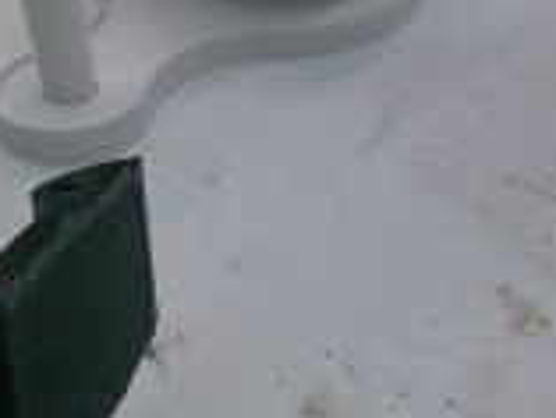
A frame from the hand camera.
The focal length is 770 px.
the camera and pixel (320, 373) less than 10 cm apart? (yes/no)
No
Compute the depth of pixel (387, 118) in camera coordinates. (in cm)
About 31.4 cm.
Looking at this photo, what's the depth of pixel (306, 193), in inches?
Looks like 11.1 in.
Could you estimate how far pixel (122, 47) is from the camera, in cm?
Somewhere near 32.4 cm.
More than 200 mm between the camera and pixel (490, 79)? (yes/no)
Yes
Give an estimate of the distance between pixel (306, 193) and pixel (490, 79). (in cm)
approx 11.2 cm
